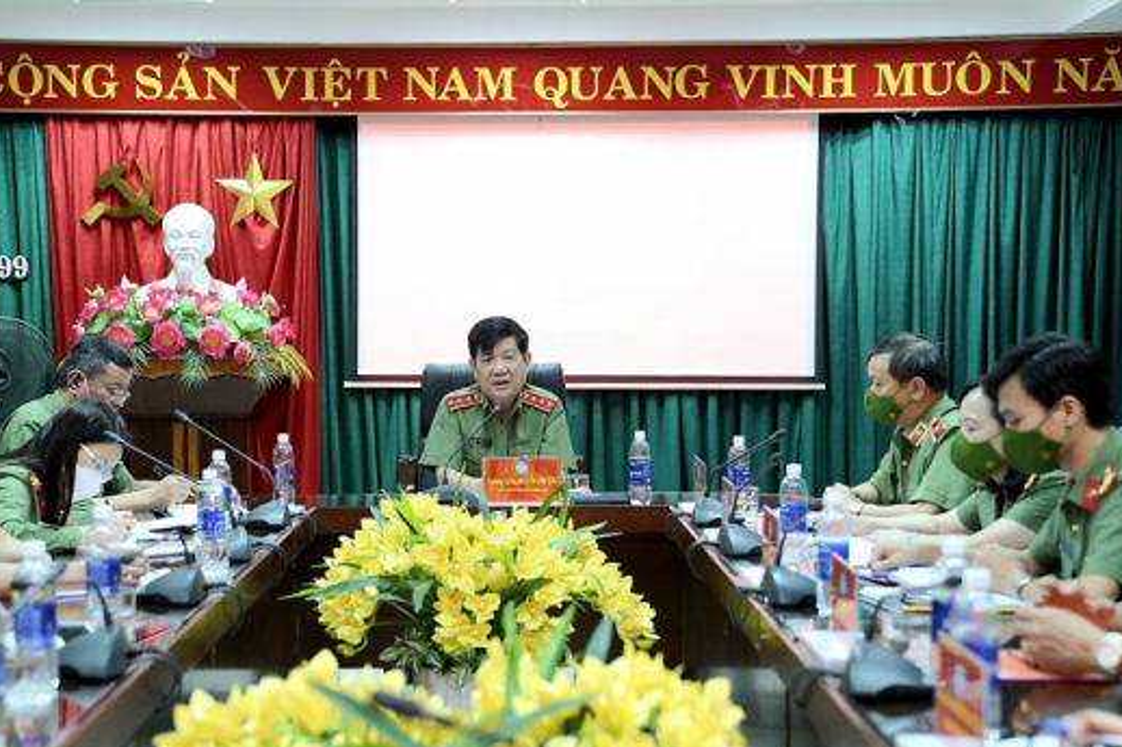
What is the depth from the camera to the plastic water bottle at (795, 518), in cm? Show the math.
Edge pixels: (794, 462), (792, 570)
Real size across the view ~ 22.3 cm
Size in pixels = sqrt((794 - 792)**2 + (570 - 462)**2) = 108 px
Focal length ~ 1210 px
Depth = focal length * real size / size in pixels = 1210 * 22.3 / 108 = 249.8 cm
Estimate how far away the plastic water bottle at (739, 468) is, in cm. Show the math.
Edge pixels: (741, 434), (736, 489)
Real size across the view ~ 17.0 cm
Size in pixels = sqrt((741 - 736)**2 + (489 - 434)**2) = 55 px
Depth = focal length * real size / size in pixels = 1210 * 17.0 / 55 = 374.0 cm
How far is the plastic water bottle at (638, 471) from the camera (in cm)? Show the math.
Edge pixels: (640, 429), (640, 504)
Real size across the view ~ 23.0 cm
Size in pixels = 504 - 429 = 75 px
Depth = focal length * real size / size in pixels = 1210 * 23.0 / 75 = 371.1 cm
